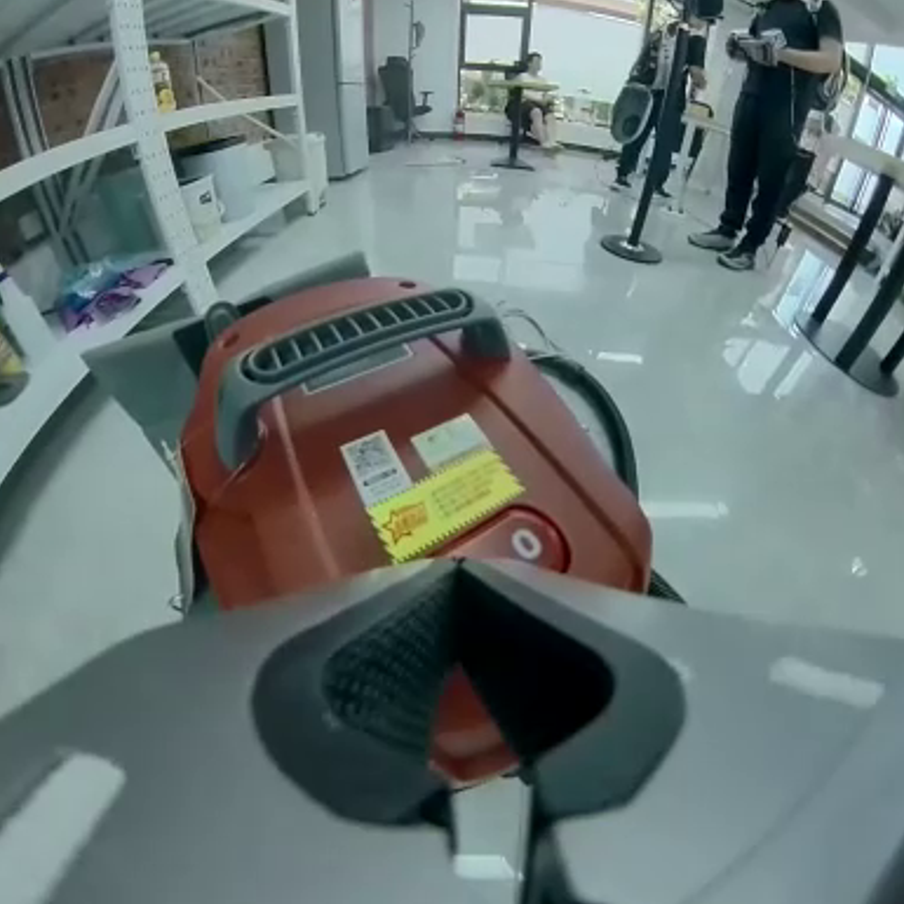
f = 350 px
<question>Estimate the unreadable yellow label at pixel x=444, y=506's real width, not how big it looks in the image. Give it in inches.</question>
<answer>0.9 in</answer>
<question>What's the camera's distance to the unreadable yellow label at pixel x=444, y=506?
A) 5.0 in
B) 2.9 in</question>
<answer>A)</answer>
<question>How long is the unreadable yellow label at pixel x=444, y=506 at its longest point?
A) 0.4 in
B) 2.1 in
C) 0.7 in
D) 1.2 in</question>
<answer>B)</answer>
